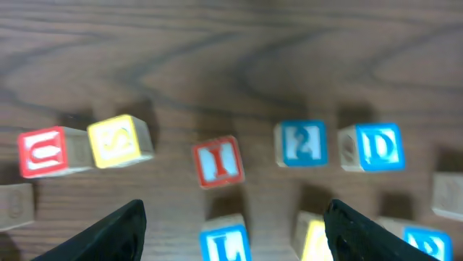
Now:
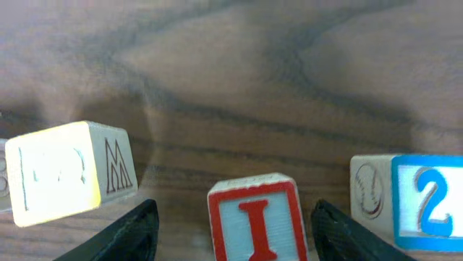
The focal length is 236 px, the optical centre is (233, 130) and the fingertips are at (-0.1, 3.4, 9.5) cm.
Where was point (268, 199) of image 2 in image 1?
[222, 146]
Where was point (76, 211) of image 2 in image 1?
[127, 159]
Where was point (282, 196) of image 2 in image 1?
[229, 144]
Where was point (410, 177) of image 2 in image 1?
[291, 132]
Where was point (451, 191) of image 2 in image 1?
[311, 138]
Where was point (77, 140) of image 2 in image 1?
[124, 123]
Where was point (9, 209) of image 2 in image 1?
[86, 167]
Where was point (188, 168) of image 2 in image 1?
[182, 141]
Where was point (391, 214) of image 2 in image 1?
[283, 150]
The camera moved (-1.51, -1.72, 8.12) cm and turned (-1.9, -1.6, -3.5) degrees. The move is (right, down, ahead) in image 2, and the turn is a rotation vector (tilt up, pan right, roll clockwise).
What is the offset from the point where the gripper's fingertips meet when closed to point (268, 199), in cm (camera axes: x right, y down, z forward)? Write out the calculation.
Same point in image 1: (222, 146)
Lens distortion: small
With the camera's turn undone = (222, 146) rotated by (1.9, 1.6, 3.5) degrees = (228, 138)
Shift in y = 138 - 199 = -61 px
Pixels from centre = 138 - 130 = 8 px
Depth = (focal length · move down - pixels from centre · move ahead) / shift = (236 · (-1.72) - 8 · 8.12) / (-61) = (-405.92 - 64.96) / (-61) = -470.88 / (-61) = 7.7 cm
Right of the camera = (x - centre x) · depth / focal length = (268 - 233) · 7.7 / 236 = 1.1 cm
Down from the camera = (y - centre y) · depth / focal length = (199 - 130) · 7.7 / 236 = 2.3 cm
From the fingertips = (right, down, depth) - fingertips = (1.1, 2.3, 7.7) - (-0.1, 3.4, 9.5) = (1.2, -1.1, -1.8) cm
Is that point where the fingertips would close? no
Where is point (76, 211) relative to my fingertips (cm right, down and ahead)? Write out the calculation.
Same point in image 1: (127, 159)
Lens distortion: small
With the camera's turn undone = (127, 159) rotated by (1.9, 1.6, 3.5) degrees = (134, 145)
Shift in y = 145 - 211 = -66 px
Pixels from centre = 145 - 130 = 15 px
Depth = (focal length · move down - pixels from centre · move ahead) / shift = (236 · (-1.72) - 15 · 8.12) / (-66) = (-405.92 - 121.8) / (-66) = -527.72 / (-66) = 8.0 cm
Right of the camera = (x - centre x) · depth / focal length = (76 - 233) · 8.0 / 236 = -5.3 cm
Down from the camera = (y - centre y) · depth / focal length = (211 - 130) · 8.0 / 236 = 2.7 cm
From the fingertips = (right, down, depth) - fingertips = (-5.3, 2.7, 8.0) - (-0.1, 3.4, 9.5) = (-5.2, -0.7, -1.5) cm
Is that point where the fingertips would close? no
